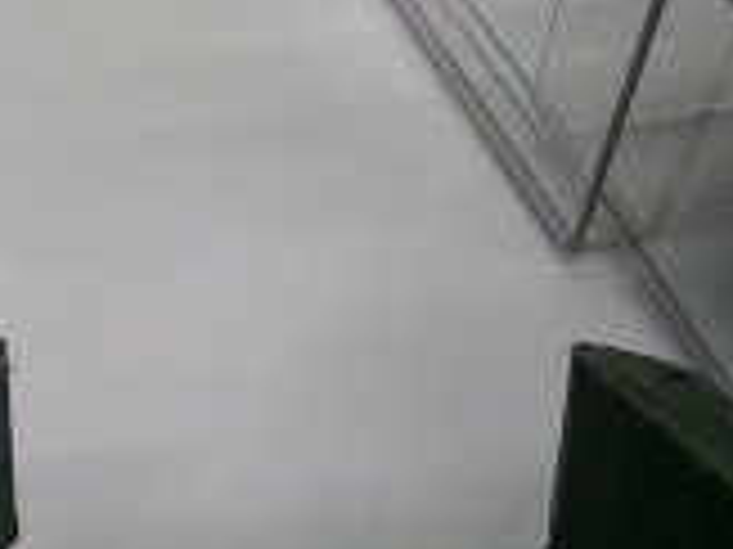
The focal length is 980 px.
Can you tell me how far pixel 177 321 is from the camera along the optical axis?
23.2cm

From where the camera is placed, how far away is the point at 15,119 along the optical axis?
0.921ft

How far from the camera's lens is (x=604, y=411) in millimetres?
100

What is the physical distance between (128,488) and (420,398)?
0.237 feet

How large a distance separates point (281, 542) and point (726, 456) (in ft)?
0.404

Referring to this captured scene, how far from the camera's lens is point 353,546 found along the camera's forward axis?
0.640 feet

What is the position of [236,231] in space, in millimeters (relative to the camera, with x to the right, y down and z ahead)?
(-35, -11, 262)

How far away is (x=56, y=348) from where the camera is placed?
0.715 ft

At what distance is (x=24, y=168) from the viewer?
264 millimetres

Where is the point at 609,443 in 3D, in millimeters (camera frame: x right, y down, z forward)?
(23, 17, 99)

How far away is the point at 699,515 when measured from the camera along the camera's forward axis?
84mm

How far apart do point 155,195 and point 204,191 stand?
0.014 meters

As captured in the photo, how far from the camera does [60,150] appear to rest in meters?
0.273

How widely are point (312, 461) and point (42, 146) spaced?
129mm

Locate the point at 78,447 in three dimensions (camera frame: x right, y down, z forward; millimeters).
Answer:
(-61, 37, 199)

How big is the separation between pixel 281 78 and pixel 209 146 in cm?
4.3

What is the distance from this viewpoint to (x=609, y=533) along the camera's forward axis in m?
0.099
